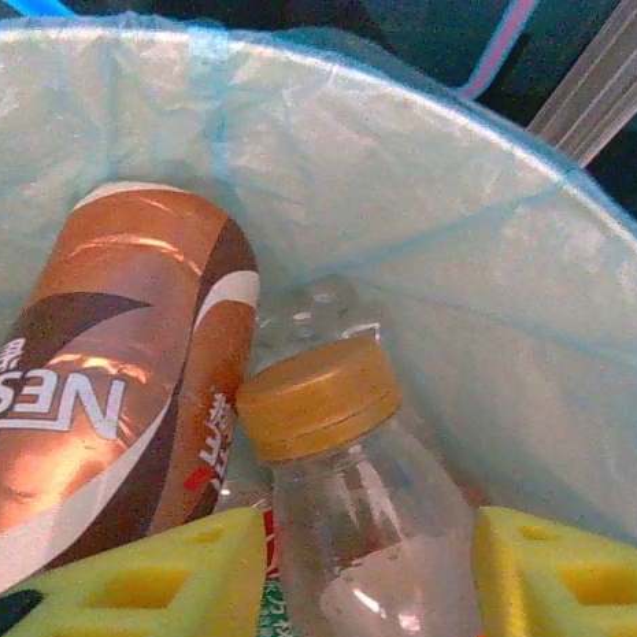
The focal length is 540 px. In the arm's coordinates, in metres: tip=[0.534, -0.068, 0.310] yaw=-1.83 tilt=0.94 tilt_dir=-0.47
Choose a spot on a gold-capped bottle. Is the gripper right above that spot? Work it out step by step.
Gold-capped bottle: at (322, 396)
Where the gripper would land: (336, 545)
Error right in the image ≈ -0.005 m
Error up in the image ≈ 0.031 m
Image right, in the arm's axes = (cos(yaw), sin(yaw)) = (cos(-1.83), sin(-1.83)) = (-0.256, -0.967)
Image up, in the arm's axes = (-sin(yaw), cos(yaw)) = (0.967, -0.256)
Move = error right * image right + error up * image up = -0.005 * (-0.256, -0.967) + 0.031 * (0.967, -0.256) = (0.031, -0.003) m
Goal = tip + move = (0.534, -0.068) + (0.031, -0.003) = (0.565, -0.071) m
Distance to move = sqrt(0.031^2 + (-0.003)^2) = 0.031 m
Lined up (within 0.02 m)? 0.031 >= 0.02, so no
